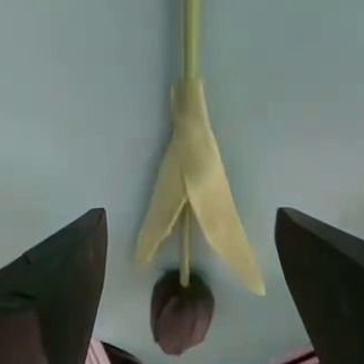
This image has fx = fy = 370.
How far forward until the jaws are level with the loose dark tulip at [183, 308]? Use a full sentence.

To be level with the loose dark tulip at [183, 308], the gripper must still advance 0.071 metres.

